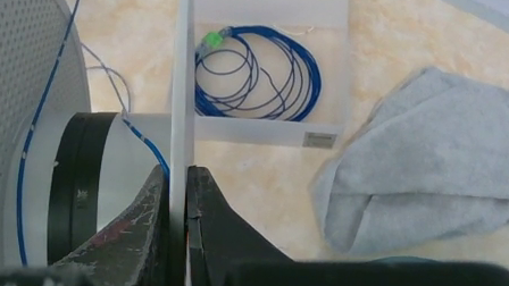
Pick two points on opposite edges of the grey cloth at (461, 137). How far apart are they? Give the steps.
Actual size ≈ 15.2 cm
Edge pixels: (449, 73), (479, 232)
Apparent size = √((479 − 449)² + (232 − 73)²) = 162 px
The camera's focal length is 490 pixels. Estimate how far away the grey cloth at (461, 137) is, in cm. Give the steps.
Depth = focal length × actual size ÷ apparent size = 490 × 15.2 ÷ 162 = 46.0 cm
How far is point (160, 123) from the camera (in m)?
0.185
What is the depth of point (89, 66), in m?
0.578
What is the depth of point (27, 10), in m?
0.180
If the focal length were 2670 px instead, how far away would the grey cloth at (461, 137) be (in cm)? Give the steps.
Depth = focal length × actual size ÷ apparent size = 2670 × 15.2 ÷ 162 = 250.5 cm
